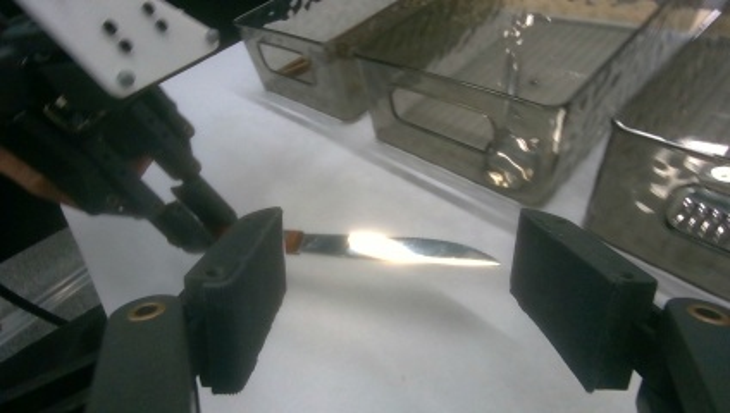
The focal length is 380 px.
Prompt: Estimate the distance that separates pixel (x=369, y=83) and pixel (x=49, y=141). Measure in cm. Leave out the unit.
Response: 19.1

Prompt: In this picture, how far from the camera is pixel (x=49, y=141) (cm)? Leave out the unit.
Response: 16.1

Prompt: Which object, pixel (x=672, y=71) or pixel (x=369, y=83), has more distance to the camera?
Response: pixel (x=369, y=83)

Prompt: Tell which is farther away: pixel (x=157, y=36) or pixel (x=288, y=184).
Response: pixel (x=288, y=184)

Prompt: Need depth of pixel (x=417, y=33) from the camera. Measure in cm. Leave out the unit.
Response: 30.6

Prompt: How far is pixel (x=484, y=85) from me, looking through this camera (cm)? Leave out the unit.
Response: 33.8

